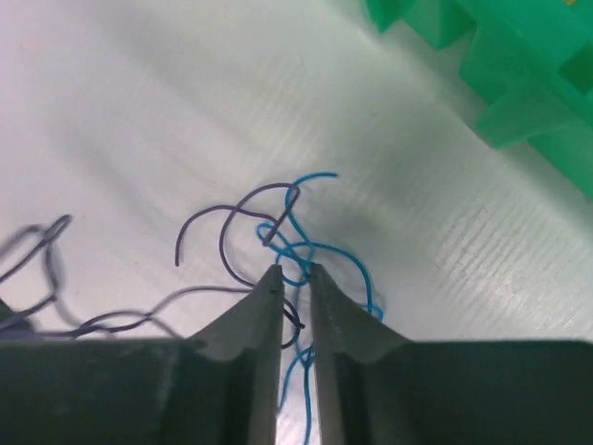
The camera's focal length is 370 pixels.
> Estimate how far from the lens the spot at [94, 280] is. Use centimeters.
It's about 20.3 cm away.
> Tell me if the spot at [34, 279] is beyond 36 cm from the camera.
Nope.
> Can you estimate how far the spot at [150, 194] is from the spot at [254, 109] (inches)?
Around 2.7 in, point to point.
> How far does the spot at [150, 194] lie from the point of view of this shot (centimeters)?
18.8 cm or so.
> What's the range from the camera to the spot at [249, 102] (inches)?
About 6.6 in.
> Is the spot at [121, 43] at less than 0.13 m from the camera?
Nope.
